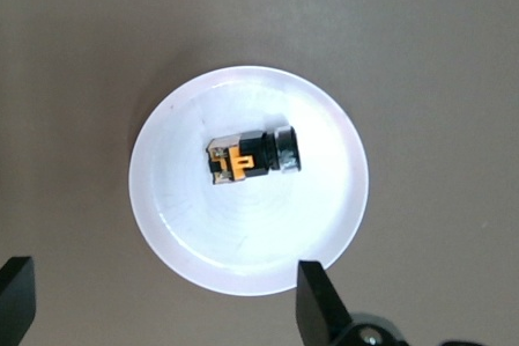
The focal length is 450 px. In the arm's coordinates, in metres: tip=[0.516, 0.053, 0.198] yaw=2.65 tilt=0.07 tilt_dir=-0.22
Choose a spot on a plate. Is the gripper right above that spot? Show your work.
Plate: pixel (236, 238)
Going straight down, the gripper lands at: (200, 149)
Gap right in the picture ≈ 0.028 m
Gap up in the picture ≈ -0.076 m
Picture right, in the arm's axes = (cos(yaw), sin(yaw)) = (cos(2.65), sin(2.65)) = (-0.882, 0.472)
Picture up, in the arm's axes = (-sin(yaw), cos(yaw)) = (-0.472, -0.882)
Move = gap right · picture right + gap up · picture up = 0.028 · (-0.882, 0.472) + (-0.076) · (-0.472, -0.882) = (0.011, 0.080) m
Goal = tip + move = (0.516, 0.053) + (0.011, 0.080) = (0.527, 0.133) m
Distance to move = √(0.011² + 0.080²) = 0.081 m
Lined up (within 0.02 m)? 0.081 ≥ 0.02, so no
